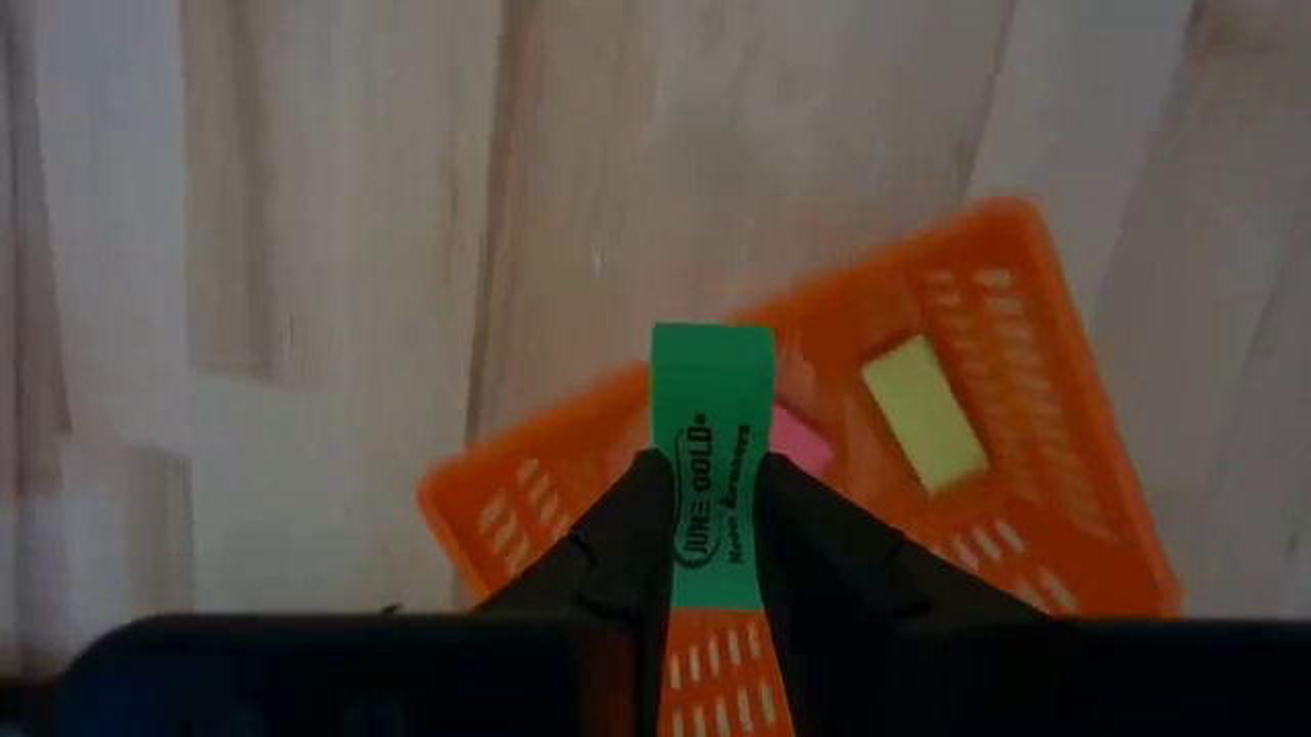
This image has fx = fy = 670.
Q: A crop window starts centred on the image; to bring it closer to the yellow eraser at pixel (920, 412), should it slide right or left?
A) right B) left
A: A)
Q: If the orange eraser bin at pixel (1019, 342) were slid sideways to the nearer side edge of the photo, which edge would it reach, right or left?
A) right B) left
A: A)
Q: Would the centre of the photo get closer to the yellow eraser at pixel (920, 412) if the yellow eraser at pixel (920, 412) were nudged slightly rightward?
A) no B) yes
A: A)
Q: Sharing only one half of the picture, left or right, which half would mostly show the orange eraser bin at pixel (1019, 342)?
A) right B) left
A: A)
